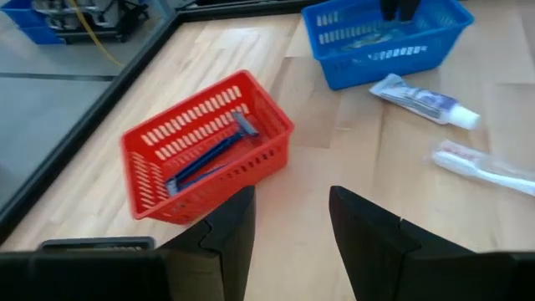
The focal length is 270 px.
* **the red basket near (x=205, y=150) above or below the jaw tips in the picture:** Above
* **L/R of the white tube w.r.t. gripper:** Right
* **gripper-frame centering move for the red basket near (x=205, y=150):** Left 0.085 m, then down 0.049 m
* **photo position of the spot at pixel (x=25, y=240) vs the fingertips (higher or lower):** Lower
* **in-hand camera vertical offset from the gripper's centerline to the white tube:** Up 0.016 m
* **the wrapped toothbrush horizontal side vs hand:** Right
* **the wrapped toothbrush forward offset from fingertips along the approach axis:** 0.107 m
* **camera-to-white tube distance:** 0.260 m
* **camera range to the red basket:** 0.313 m
